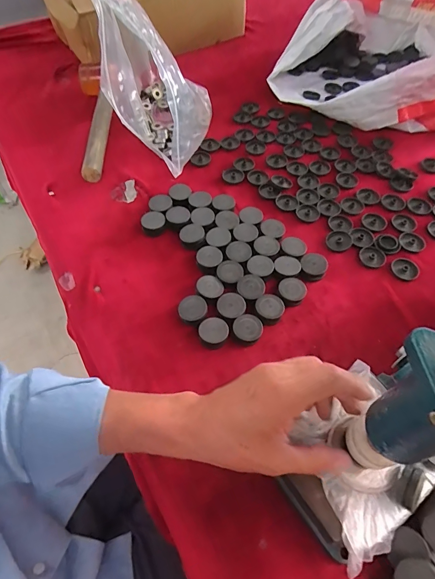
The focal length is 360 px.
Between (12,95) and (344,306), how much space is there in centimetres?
73.9

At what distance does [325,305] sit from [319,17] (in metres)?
0.575

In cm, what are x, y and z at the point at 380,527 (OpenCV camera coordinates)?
(13.0, 19.0, 29.4)

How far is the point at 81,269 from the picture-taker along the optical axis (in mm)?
462

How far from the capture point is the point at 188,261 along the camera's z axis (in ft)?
1.549

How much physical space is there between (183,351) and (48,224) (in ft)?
0.908

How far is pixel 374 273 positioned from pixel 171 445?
0.337 meters

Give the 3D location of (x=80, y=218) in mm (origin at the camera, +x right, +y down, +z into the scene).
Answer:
(-194, -101, 512)

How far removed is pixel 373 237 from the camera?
19.64 inches

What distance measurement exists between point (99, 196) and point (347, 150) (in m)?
0.404

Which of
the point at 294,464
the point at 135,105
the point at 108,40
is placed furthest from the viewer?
the point at 135,105

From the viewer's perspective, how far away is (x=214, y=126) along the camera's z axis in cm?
64.6

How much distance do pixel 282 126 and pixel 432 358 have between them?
0.554 metres

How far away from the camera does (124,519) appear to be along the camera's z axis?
43.6 centimetres

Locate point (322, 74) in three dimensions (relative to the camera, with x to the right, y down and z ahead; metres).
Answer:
(0.213, -0.439, 0.739)

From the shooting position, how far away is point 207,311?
1.380 ft

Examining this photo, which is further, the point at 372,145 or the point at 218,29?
the point at 218,29

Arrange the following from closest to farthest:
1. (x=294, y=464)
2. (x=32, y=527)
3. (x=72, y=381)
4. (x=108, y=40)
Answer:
1. (x=294, y=464)
2. (x=72, y=381)
3. (x=32, y=527)
4. (x=108, y=40)

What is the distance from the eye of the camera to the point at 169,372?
395mm

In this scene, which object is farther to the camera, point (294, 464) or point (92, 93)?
point (92, 93)

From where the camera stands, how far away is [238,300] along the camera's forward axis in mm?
424

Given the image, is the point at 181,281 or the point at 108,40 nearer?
the point at 181,281

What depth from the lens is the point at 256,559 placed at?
1.009 ft
